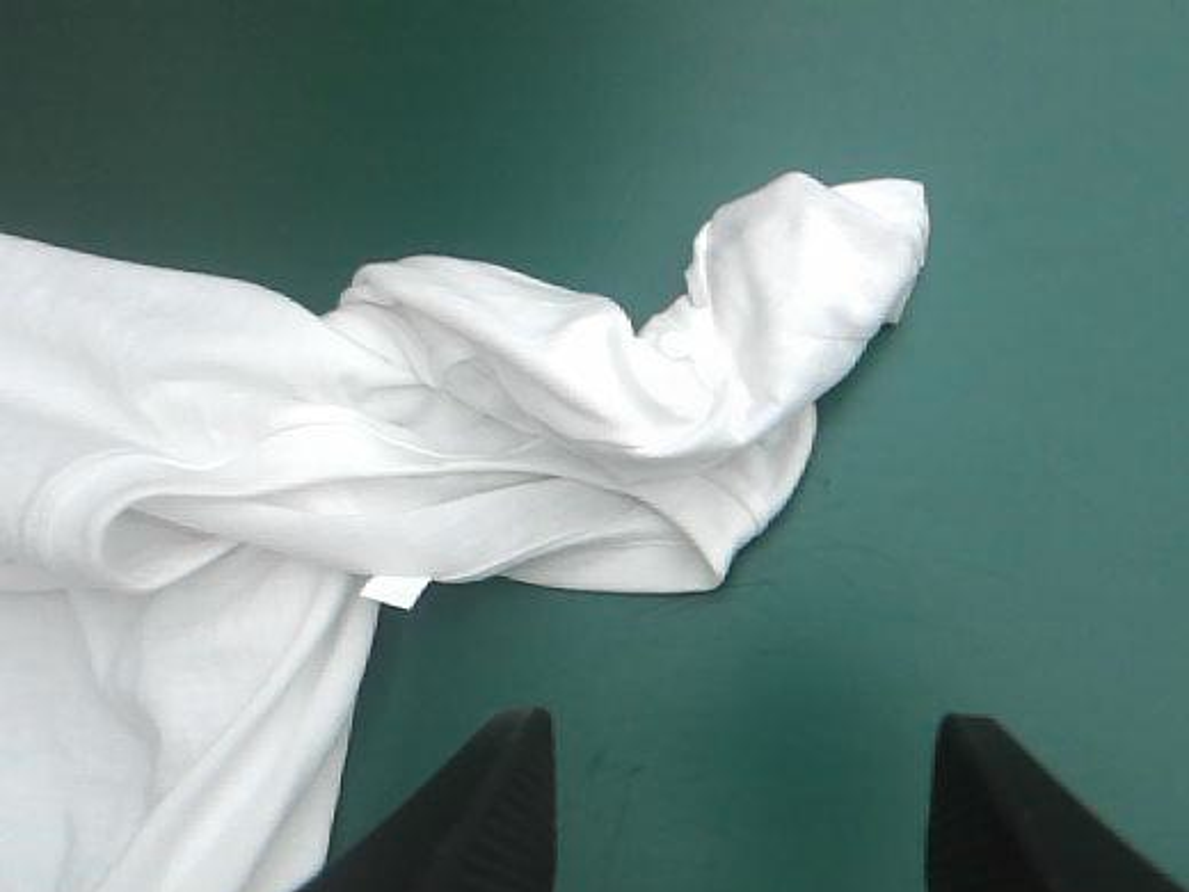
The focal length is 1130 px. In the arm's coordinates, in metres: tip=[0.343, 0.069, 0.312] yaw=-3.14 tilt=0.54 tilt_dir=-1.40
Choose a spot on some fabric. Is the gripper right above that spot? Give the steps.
Fabric: pixel (225, 456)
Spot straight below the gripper: (799, 727)
Gap right in the picture ≈ -0.185 m
Gap up in the picture ≈ 0.081 m
Picture right, in the arm's axes = (cos(yaw), sin(yaw)) = (cos(-3.14), sin(-3.14)) = (-1.000, -0.002)
Picture up, in the arm's axes = (-sin(yaw), cos(yaw)) = (0.002, -1.000)
Move = gap right × picture right + gap up × picture up = -0.185 × (-1.000, -0.002) + 0.081 × (0.002, -1.000) = (0.185, -0.081) m
Goal = tip + move = (0.343, 0.069) + (0.185, -0.081) = (0.528, -0.012) m
Distance to move = √(0.185² + (-0.081)²) = 0.202 m
Lined up (within 0.02 m)? 0.202 ≥ 0.02, so no
